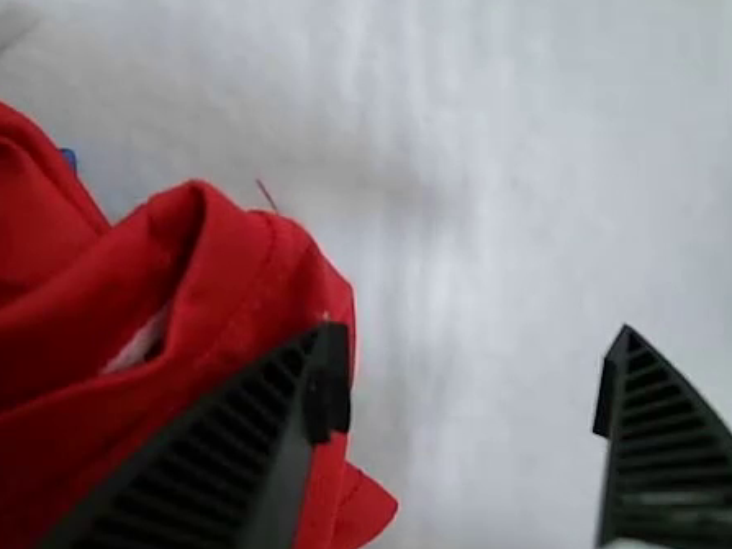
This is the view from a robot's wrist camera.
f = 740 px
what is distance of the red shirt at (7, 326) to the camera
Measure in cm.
9.5 centimeters

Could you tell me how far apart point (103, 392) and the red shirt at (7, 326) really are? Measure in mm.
16 millimeters

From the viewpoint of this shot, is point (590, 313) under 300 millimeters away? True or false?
True

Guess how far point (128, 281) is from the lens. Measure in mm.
107 millimeters

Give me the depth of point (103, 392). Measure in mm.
104 millimeters

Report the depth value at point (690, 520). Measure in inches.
3.3 inches

